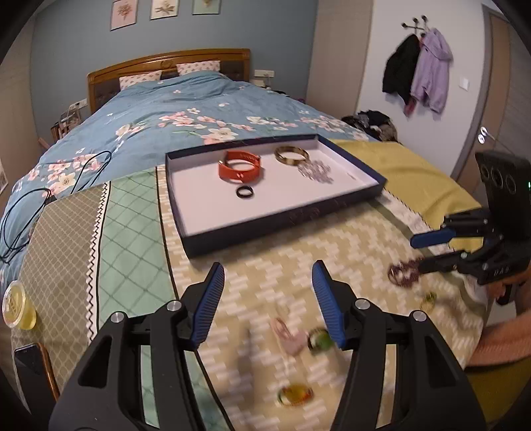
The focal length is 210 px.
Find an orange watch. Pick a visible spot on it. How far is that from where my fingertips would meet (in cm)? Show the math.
Where the fingertips would meet: pixel (267, 267), depth ≈ 13.1 cm
Orange watch: pixel (248, 175), depth ≈ 27.6 cm
Ahead = object depth − fingertip depth = 27.6 − 13.1 = 14.5 cm
Right of the fingertips ≈ -2.7 cm
Down from the fingertips ≈ -8.7 cm
Straight-line distance = √(ahead² + right² + down²) = √(14.5² + (-2.7)² + (-8.7)²) = 17.1 cm
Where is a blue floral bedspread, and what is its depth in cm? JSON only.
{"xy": [150, 120], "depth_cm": 63.7}
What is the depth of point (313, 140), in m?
0.400
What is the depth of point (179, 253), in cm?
18.8
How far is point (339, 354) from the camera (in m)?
0.126
